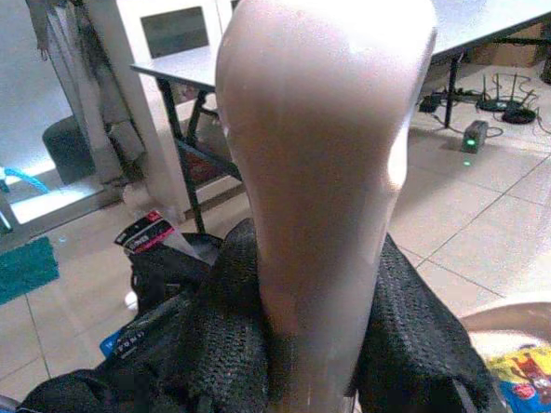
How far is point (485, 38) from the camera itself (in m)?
0.768

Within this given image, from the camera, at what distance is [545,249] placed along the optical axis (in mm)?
1126

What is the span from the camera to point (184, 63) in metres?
0.899

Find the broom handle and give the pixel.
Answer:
(319, 154)

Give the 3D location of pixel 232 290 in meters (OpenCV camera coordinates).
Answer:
(-0.007, 0.014, 0.064)

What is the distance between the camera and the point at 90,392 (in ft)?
1.924

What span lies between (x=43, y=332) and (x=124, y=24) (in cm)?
95.7

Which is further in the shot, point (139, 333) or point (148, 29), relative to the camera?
point (148, 29)

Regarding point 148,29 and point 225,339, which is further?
point 148,29

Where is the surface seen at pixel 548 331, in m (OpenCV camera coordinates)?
(0.375, 0.172, 0.524)

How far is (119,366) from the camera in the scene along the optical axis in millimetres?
733

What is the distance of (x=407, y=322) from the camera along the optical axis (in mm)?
61

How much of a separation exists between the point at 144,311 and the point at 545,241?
3.802 ft

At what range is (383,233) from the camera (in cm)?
5.7

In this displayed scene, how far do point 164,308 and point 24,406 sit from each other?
29.9 centimetres

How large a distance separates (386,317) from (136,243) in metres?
0.905

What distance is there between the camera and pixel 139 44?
1.187 meters

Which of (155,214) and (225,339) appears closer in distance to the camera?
(225,339)
